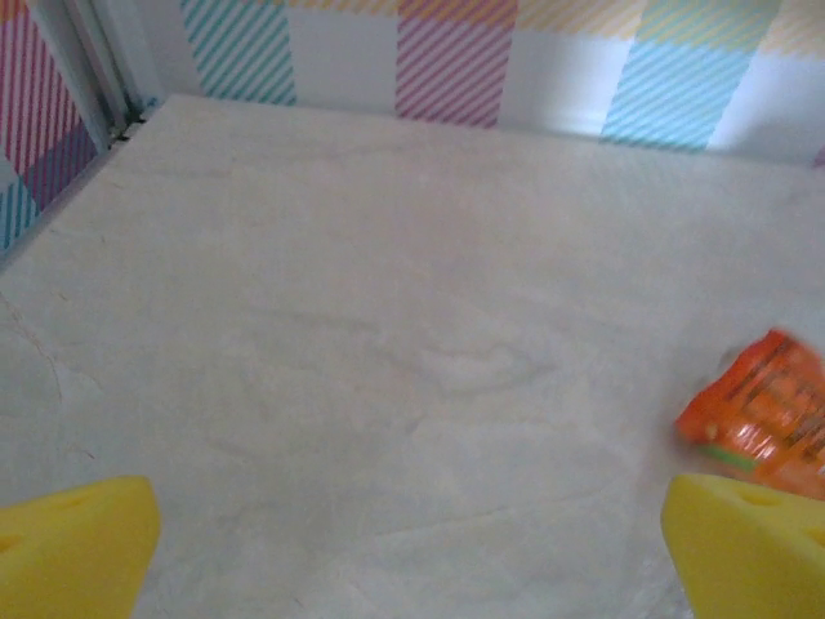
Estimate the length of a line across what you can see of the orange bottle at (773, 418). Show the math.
Real span ≈ 5.2 cm
Endpoints: (750, 459), (813, 349)
Span in the image = sqrt((813 - 750)^2 + (459 - 349)^2) = 127 px
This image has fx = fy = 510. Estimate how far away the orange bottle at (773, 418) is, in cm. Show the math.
Depth = focal length * real span / span in the image = 510 * 5.2 / 127 = 20.9 cm
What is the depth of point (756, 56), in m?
0.36
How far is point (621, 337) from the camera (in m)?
0.28
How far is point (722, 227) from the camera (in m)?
0.35
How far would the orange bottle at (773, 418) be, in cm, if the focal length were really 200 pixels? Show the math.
Depth = focal length * real span / span in the image = 200 * 5.2 / 127 = 8.2 cm
